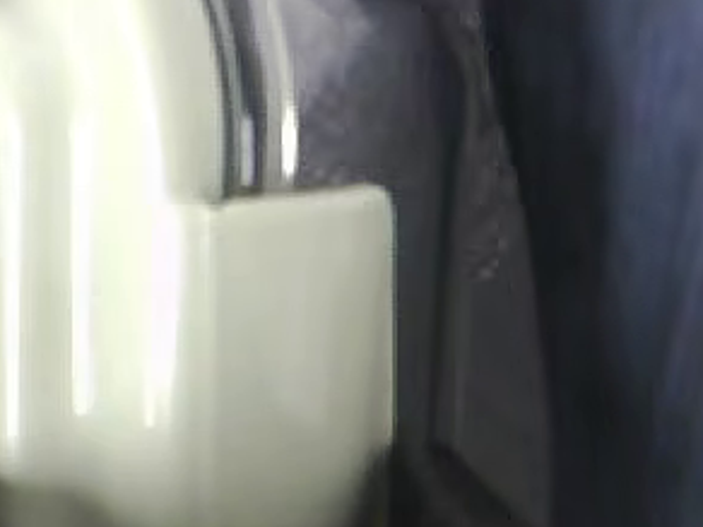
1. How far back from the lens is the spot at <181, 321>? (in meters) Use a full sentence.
The depth of the spot at <181, 321> is 0.09 m.
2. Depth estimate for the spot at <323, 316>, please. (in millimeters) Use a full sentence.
The spot at <323, 316> has a depth from the camera of 95 mm.
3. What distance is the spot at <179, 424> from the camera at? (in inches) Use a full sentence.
The spot at <179, 424> is at a depth of 4 in.
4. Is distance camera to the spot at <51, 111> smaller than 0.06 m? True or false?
false
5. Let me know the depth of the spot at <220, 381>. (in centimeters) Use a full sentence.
The spot at <220, 381> has a depth from the camera of 9 cm.
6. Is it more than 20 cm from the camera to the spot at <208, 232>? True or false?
false
